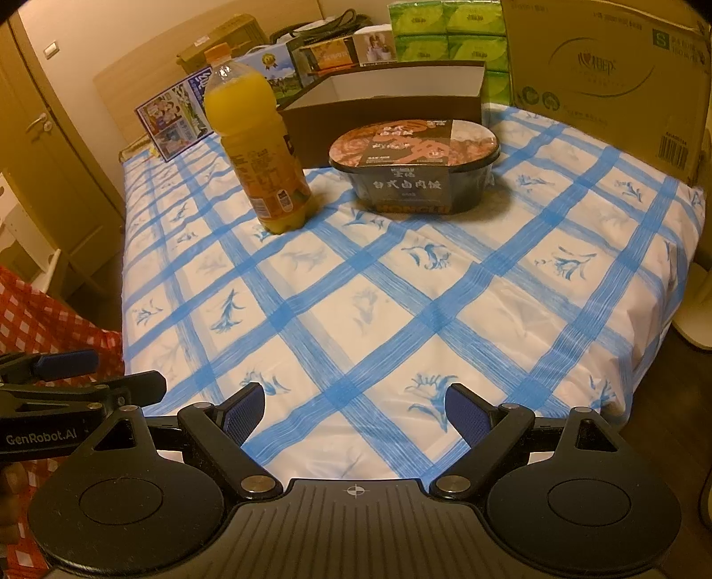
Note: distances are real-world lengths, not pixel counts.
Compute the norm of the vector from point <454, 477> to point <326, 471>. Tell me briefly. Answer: Estimated: 21.0 centimetres.
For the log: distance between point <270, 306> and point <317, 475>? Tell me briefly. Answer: Just about 19.8 centimetres.
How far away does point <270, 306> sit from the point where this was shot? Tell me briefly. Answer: Around 37.0 centimetres.
